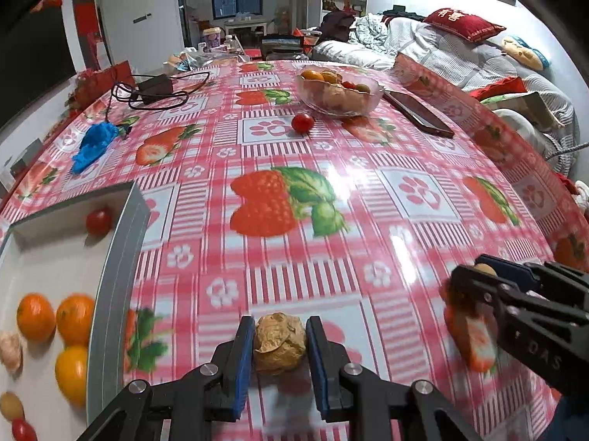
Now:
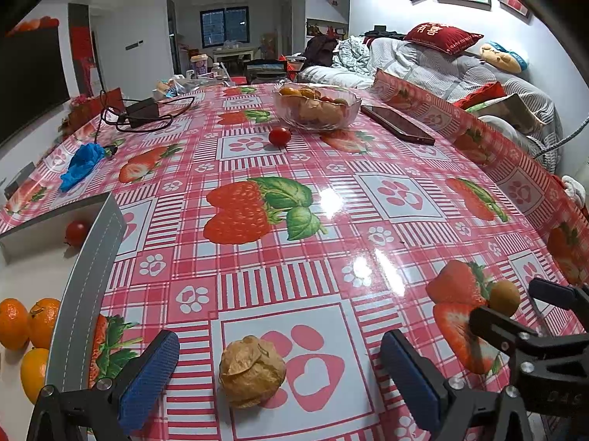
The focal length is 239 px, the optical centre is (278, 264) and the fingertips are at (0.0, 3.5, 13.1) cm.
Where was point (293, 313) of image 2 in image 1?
[318, 309]
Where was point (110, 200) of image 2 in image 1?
[134, 190]
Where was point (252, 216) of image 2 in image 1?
[278, 209]
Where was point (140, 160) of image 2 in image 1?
[157, 141]
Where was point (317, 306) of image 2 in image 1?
[340, 304]
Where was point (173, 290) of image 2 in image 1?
[202, 284]
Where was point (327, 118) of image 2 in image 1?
[350, 105]
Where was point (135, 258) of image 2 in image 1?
[162, 248]
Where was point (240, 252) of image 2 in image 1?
[268, 246]
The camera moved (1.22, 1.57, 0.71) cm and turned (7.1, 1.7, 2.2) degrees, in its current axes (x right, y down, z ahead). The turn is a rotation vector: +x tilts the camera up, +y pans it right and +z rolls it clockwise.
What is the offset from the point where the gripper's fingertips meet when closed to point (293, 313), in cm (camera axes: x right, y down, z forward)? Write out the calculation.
Same point in image 1: (318, 309)
Lens distortion: small
Corrected for the turn = (318, 309) rotated by (-7.1, -1.7, -2.2) degrees = (314, 339)
Disparity in y = 339 - 313 = 26 px
Pixels from centre = 339 - 264 = 75 px
Depth = (focal length * move down - pixels from centre * move ahead) / disparity = (239 * 1.57 - 75 * 0.71) / 26 = (375.23 - 53.25) / 26 = 321.98 / 26 = 12.4 cm
Right of the camera = (x - centre x) * depth / focal length = (293 - 278) * 12.4 / 239 = 0.8 cm
Down from the camera = (y - centre y) * depth / focal length = (313 - 264) * 12.4 / 239 = 2.5 cm
From the fingertips = (right, down, depth) - fingertips = (0.8, 2.5, 12.4) - (0.0, 3.5, 13.1) = (0.8, -1.0, -0.7) cm
Between the fingers? maybe
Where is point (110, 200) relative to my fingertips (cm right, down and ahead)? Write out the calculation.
Same point in image 1: (134, 190)
Lens distortion: too large to triangulate
Depth ~ 13.7 cm
Right of the camera ~ -12.2 cm
Down from the camera ~ -4.7 cm
From the fingertips = (right, down, depth) - fingertips = (-12.2, -4.7, 13.7) - (0.0, 3.5, 13.1) = (-12.2, -8.2, 0.6) cm
Between the fingers? no
